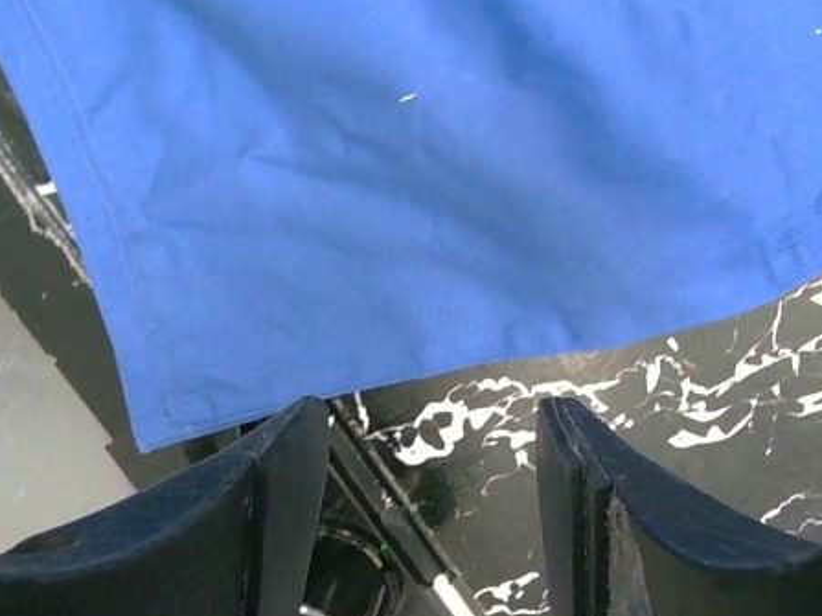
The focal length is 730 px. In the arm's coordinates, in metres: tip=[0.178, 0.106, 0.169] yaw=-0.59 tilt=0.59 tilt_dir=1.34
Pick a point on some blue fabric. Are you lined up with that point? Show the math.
Blue fabric: pixel (372, 131)
Where the gripper would land: (524, 250)
Gap right in the picture ~ -0.056 m
Gap up in the picture ~ 0.046 m
Picture right, in the arm's axes = (cos(yaw), sin(yaw)) = (cos(-0.59), sin(-0.59)) = (0.831, -0.556)
Picture up, in the arm's axes = (-sin(yaw), cos(yaw)) = (0.556, 0.831)
Move = gap right * picture right + gap up * picture up = -0.056 * (0.831, -0.556) + 0.046 * (0.556, 0.831) = (-0.021, 0.069) m
Goal = tip + move = (0.178, 0.106) + (-0.021, 0.069) = (0.157, 0.175) m
Length of the move = sqrt((-0.021)**2 + 0.069**2) = 0.072 m
Lined up (within 0.02 m)? 0.072 >= 0.02, so no
